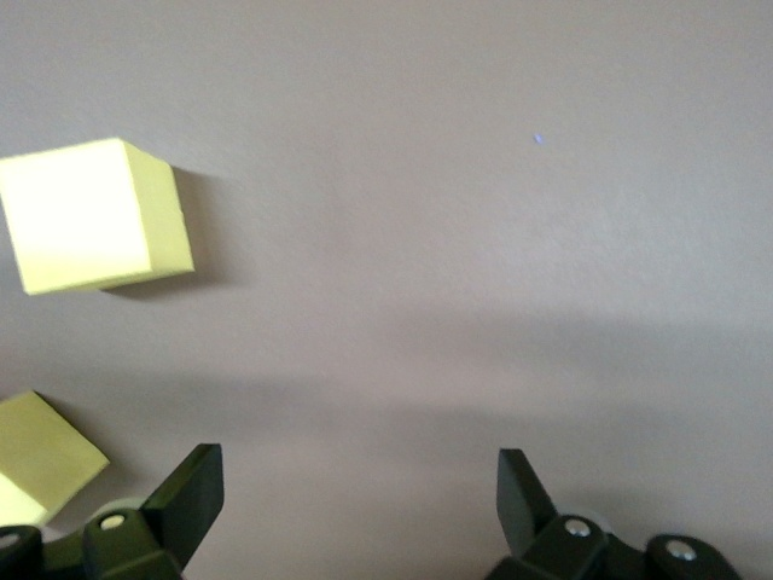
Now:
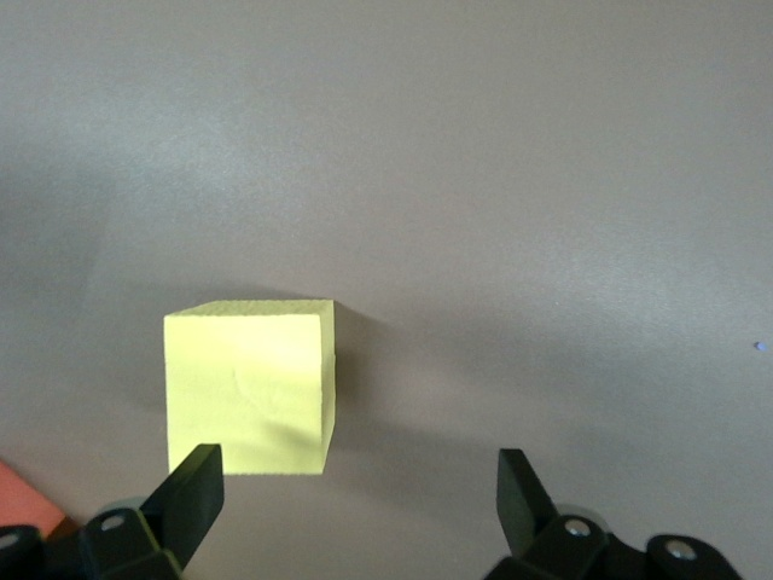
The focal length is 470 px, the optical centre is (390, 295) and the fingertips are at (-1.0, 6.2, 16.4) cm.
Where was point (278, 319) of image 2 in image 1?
[87, 149]
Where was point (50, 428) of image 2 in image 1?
out of view
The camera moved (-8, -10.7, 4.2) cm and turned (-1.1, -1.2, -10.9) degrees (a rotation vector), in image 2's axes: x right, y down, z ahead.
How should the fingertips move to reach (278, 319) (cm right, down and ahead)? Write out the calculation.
In image 1: (87, 149)
Lens distortion: small
With the camera's turn undone = (87, 149) rotated by (1.1, 1.2, 10.9) degrees = (132, 87)
Disparity in y = 87 - 319 = -232 px
Pixels from centre = 87 - 295 = -208 px
Depth = (focal length × move down - pixels from centre × move ahead) / disparity = (470 × (-10.7) - (-208) × 4.2) / (-232) = (-5029 - (-873.6)) / (-232) = -4155.4 / (-232) = 17.9 cm
Right of the camera = (x - centre x) × depth / focal length = (278 - 390) × 17.9 / 470 = -4.3 cm
Down from the camera = (y - centre y) × depth / focal length = (319 - 295) × 17.9 / 470 = 0.9 cm
Offset = (right, down, depth) - fingertips = (-4.3, 0.9, 17.9) - (-1.0, 6.2, 16.4) = (-3.3, -5.3, 1.5) cm
If I closed now, would that point be between the fingertips? no
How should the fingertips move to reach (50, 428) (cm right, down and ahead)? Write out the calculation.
In image 1: out of view, so can't triangulate
Depth ≈ 24.0 cm
Right of the camera ≈ -17.6 cm
Down from the camera ≈ 6.9 cm
Offset = (right, down, depth) - fingertips = (-17.6, 6.9, 24.0) - (-1.0, 6.2, 16.4) = (-16.6, 0.7, 7.6) cm
If I closed now, would that point be between the fingertips? no
